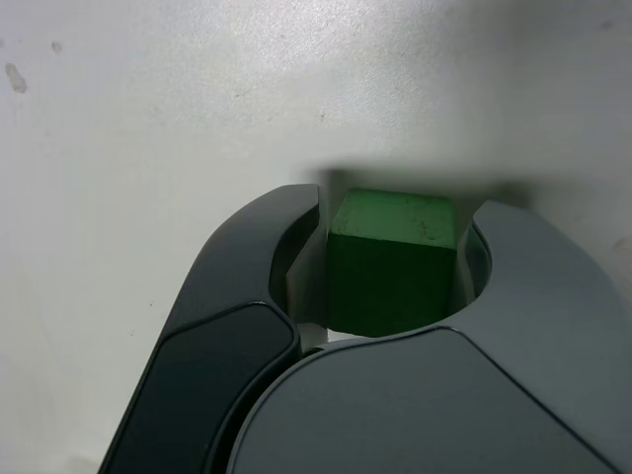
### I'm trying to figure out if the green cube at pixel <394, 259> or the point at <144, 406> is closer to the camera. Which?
The point at <144, 406>.

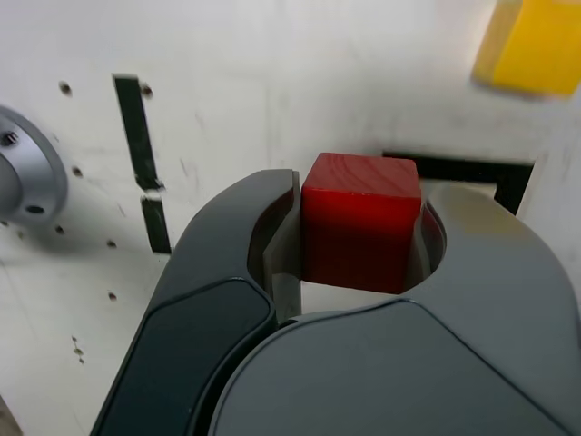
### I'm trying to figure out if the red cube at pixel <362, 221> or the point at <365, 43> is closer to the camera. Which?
The red cube at pixel <362, 221>.

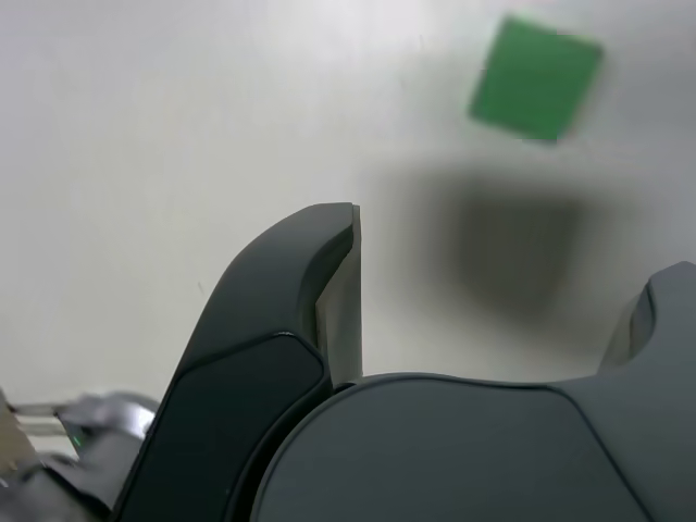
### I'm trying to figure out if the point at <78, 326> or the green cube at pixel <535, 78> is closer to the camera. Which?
The green cube at pixel <535, 78>.

